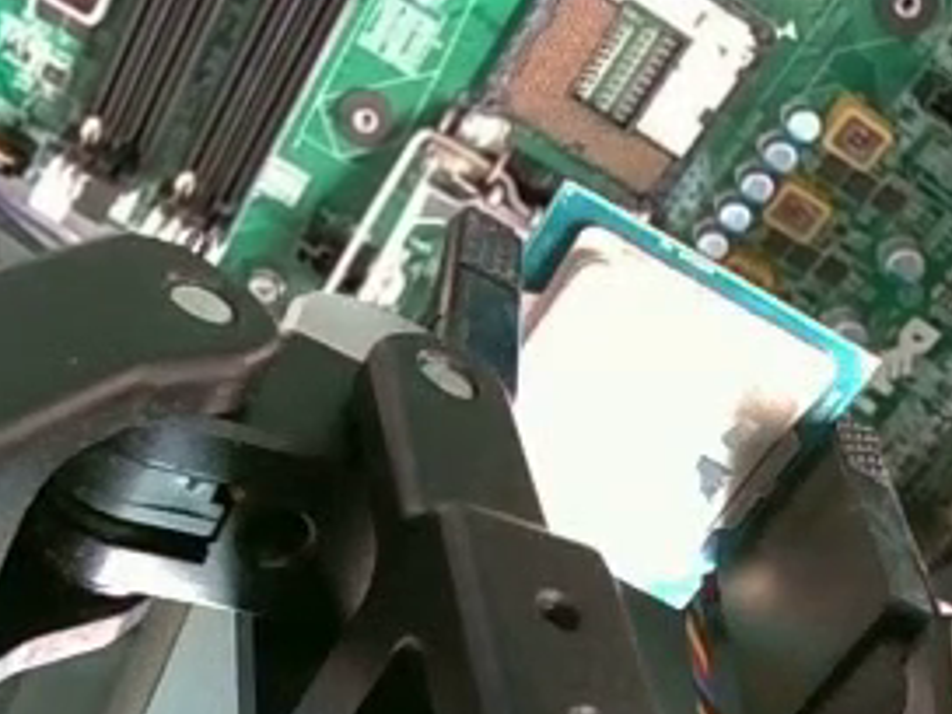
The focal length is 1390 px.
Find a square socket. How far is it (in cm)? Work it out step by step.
Pixel: (624, 47)
Edge pixels: (537, 0), (714, 114)
Size in pixels = √((714 − 537)² + (114 − 0)²) = 211 px
Real size ≈ 4.0 cm
Distance = focal length × real size / size in pixels = 1390 × 4.0 / 211 = 26.4 cm
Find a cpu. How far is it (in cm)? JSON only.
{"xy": [670, 400], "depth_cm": 14.4}
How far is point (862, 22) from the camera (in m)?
0.26
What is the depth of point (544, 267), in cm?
13.9
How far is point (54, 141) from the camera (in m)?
0.27
